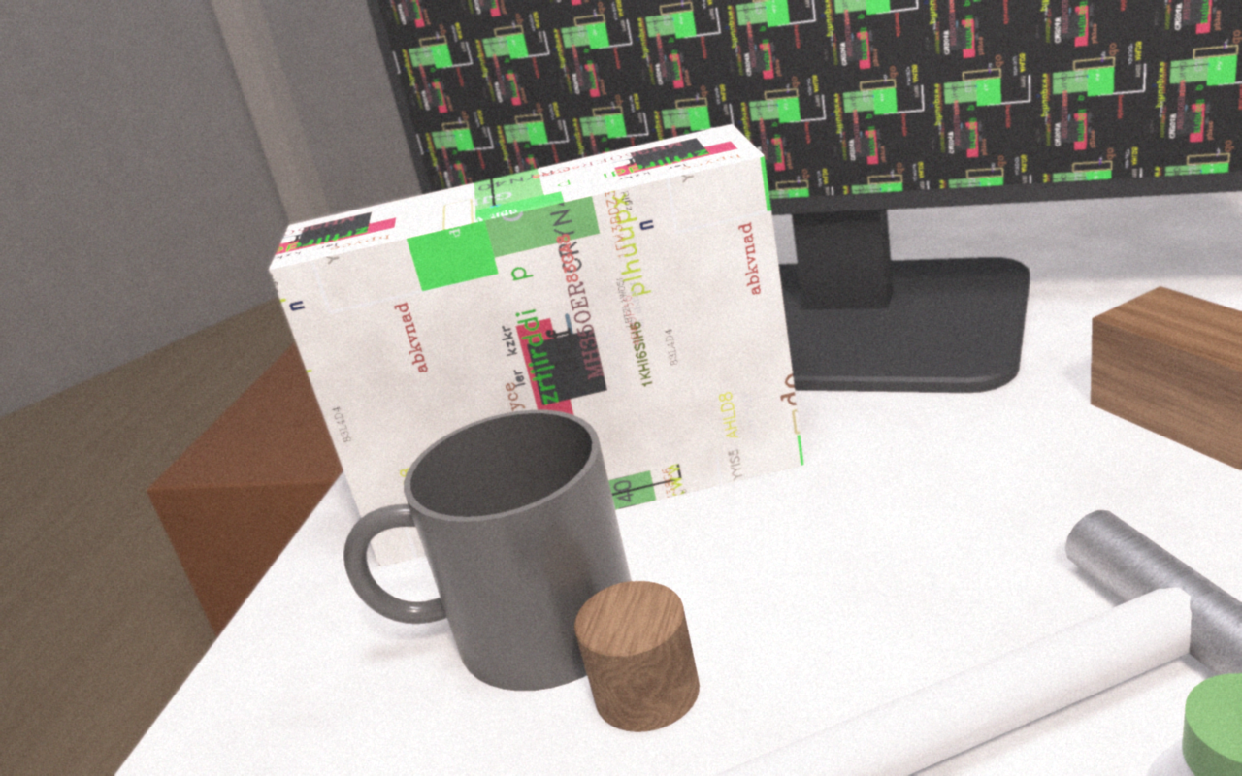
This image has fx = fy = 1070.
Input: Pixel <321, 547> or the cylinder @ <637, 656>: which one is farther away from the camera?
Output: Pixel <321, 547>.
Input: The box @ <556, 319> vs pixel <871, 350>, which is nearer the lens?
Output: The box @ <556, 319>.
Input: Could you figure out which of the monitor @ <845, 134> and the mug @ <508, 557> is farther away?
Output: The monitor.
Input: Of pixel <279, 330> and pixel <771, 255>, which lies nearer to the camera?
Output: Pixel <771, 255>.
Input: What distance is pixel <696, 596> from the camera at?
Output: 48.7cm.
